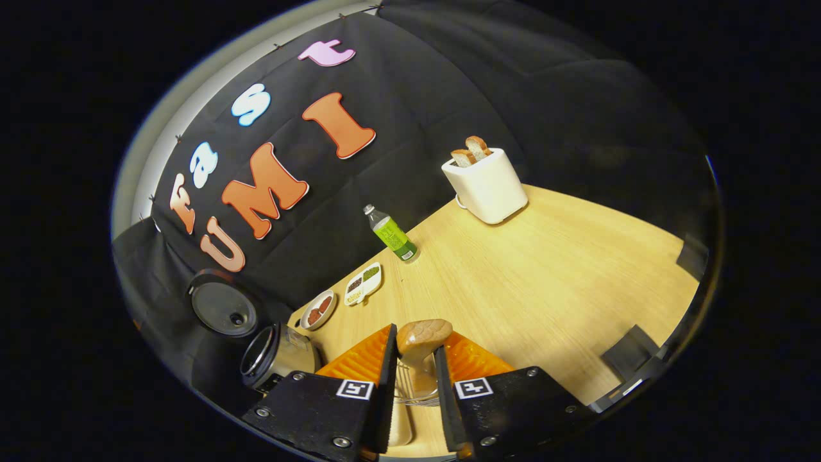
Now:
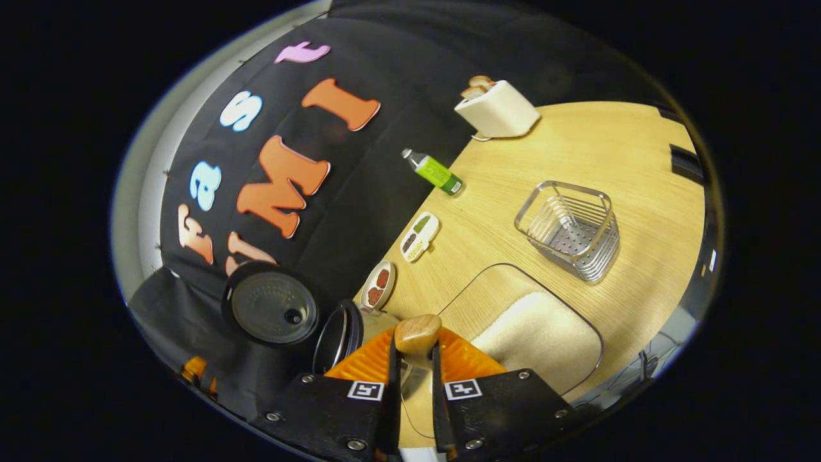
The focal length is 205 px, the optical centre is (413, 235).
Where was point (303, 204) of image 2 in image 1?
[277, 215]
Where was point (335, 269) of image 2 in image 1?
[291, 279]
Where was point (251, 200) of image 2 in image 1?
[234, 196]
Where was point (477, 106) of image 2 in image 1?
[456, 177]
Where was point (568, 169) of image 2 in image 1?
[504, 293]
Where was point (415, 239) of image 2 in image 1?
[359, 285]
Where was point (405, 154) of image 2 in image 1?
[367, 210]
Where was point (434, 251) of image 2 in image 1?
[366, 306]
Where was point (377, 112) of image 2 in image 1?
[370, 143]
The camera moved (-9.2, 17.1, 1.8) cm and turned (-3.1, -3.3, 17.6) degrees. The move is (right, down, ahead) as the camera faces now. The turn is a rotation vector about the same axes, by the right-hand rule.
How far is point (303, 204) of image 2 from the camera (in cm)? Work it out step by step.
Match in image 1: (277, 215)
Lens distortion: too large to triangulate
Depth ~ 69.7 cm
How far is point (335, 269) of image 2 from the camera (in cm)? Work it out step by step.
Match in image 1: (291, 279)
Lens distortion: too large to triangulate
Depth ~ 84.7 cm
